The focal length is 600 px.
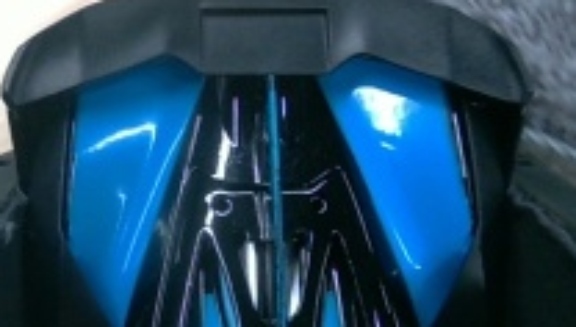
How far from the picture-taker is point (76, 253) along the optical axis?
0.073 m

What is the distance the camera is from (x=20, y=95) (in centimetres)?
7.2

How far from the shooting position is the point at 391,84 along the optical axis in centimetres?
7.9

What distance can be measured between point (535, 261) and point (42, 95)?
64 millimetres

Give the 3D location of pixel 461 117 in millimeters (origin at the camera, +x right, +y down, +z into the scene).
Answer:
(21, -6, 80)

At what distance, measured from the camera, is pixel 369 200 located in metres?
0.077

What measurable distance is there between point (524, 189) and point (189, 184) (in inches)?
1.72

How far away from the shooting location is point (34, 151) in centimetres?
7.4

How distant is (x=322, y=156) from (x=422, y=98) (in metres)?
0.015

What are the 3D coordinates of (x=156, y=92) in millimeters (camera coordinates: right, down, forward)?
(-17, -9, 75)

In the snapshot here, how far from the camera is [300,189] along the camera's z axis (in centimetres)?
7.7

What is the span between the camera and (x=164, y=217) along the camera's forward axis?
7.4 centimetres

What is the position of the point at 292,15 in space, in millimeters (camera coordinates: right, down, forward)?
(0, -19, 77)

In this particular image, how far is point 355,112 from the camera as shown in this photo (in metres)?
0.078

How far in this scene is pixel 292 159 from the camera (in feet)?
0.253

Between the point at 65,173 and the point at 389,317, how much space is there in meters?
0.045

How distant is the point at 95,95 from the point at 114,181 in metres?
0.011

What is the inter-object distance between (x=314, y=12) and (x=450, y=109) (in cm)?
2.1
